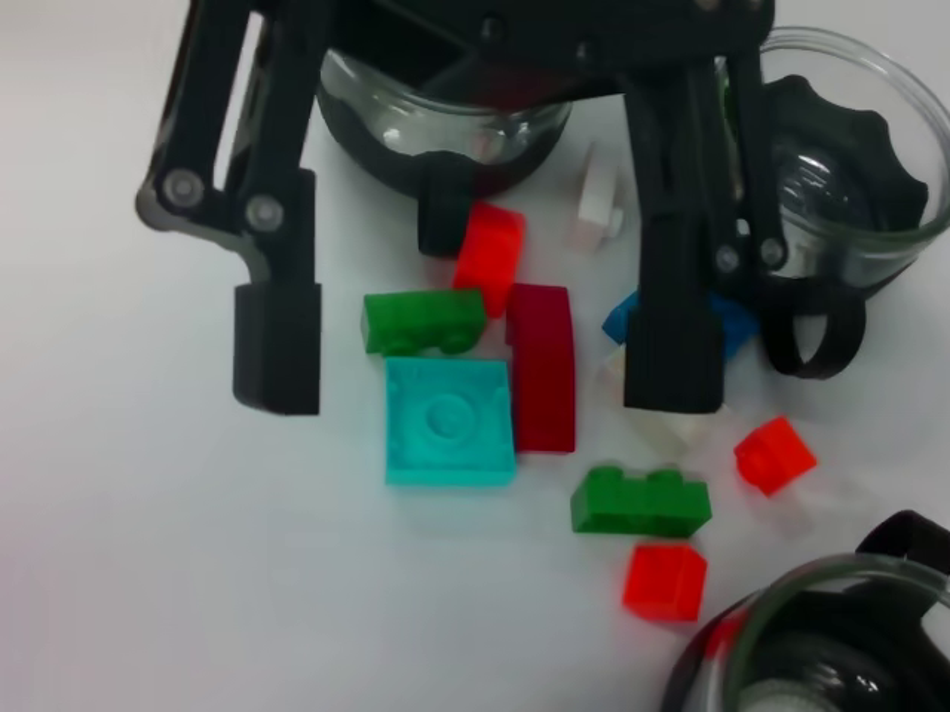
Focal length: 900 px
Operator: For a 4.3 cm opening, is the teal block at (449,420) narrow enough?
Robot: Yes.
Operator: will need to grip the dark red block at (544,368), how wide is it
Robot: 1.7 cm.
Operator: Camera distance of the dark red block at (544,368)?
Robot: 23.7 cm.
